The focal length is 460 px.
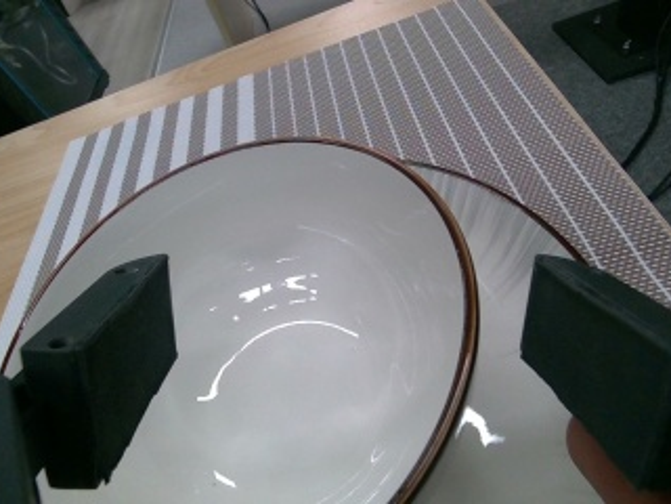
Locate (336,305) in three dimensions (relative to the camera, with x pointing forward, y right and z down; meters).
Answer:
(0.169, 0.000, 0.020)

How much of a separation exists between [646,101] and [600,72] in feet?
0.464

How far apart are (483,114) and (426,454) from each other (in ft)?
0.626

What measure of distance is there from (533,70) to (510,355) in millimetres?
161

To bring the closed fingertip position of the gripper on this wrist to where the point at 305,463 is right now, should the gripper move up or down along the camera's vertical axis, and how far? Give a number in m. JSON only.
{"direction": "down", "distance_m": 0.061}

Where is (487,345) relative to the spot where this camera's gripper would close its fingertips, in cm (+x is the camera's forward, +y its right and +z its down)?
(3.6, 4.6, 2.4)

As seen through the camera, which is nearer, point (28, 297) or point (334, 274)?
point (334, 274)

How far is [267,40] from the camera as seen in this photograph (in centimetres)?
33.6

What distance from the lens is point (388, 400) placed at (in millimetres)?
147

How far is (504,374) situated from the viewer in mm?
142

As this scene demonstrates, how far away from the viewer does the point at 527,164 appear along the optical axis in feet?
0.656

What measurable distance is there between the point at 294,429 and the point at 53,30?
6.538 ft

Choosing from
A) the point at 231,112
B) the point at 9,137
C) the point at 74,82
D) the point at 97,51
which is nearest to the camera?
the point at 231,112

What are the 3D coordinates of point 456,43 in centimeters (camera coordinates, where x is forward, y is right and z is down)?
(26.7, 7.0, -12.1)

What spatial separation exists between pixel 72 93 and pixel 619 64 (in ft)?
5.556

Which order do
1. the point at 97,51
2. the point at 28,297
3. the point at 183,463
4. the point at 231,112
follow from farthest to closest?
the point at 97,51 > the point at 231,112 > the point at 28,297 > the point at 183,463

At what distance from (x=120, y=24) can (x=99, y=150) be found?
2.474m

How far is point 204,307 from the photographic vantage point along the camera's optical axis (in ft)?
0.560

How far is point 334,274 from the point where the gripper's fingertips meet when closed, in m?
0.053

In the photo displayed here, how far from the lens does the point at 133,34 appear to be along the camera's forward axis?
215.4 centimetres

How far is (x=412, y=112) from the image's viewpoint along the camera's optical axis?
0.792ft

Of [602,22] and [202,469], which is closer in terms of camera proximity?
[202,469]

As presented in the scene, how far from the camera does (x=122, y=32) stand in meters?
2.211

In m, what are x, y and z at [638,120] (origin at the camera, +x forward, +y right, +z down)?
(1.053, 0.679, -0.295)

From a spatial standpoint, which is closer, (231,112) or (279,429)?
(279,429)

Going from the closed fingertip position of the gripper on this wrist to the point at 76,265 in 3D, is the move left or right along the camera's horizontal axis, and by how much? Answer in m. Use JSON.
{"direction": "left", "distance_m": 0.075}

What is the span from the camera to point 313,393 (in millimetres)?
158
